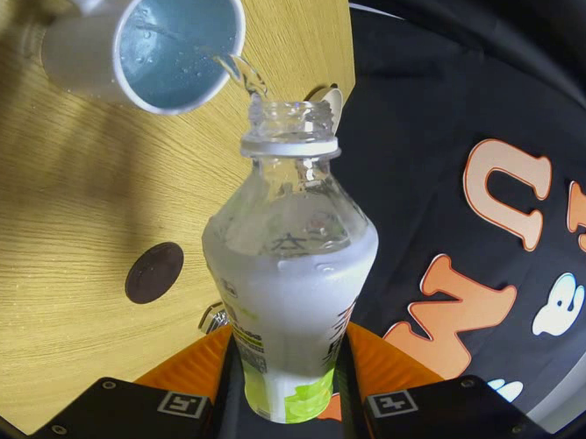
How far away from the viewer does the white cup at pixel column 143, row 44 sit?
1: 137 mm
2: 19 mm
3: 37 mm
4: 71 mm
1

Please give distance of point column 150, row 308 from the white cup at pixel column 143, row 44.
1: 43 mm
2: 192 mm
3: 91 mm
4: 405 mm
4

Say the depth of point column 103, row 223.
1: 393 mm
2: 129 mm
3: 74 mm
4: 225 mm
4

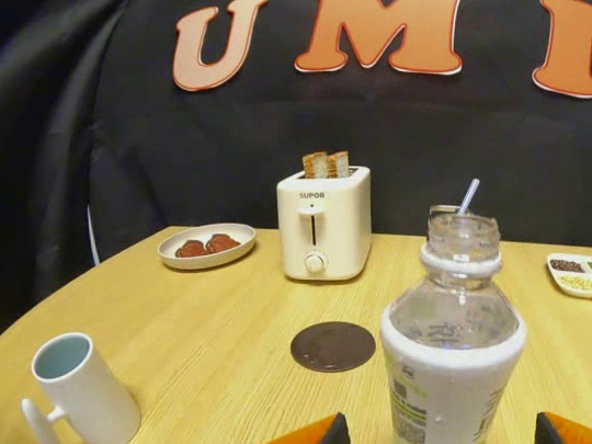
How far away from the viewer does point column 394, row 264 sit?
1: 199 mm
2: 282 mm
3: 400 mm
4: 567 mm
4

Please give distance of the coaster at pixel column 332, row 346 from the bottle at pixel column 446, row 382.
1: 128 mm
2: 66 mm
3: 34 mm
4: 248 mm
4

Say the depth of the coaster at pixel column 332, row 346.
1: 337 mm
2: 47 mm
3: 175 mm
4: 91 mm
1

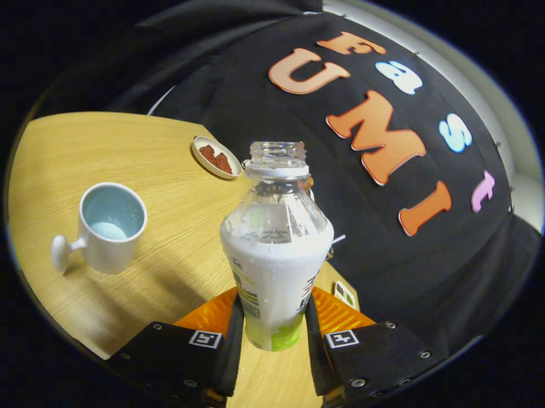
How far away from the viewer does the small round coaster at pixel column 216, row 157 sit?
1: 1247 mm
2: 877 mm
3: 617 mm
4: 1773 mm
3

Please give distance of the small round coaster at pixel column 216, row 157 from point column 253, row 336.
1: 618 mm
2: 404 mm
1

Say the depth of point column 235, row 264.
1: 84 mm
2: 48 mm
1

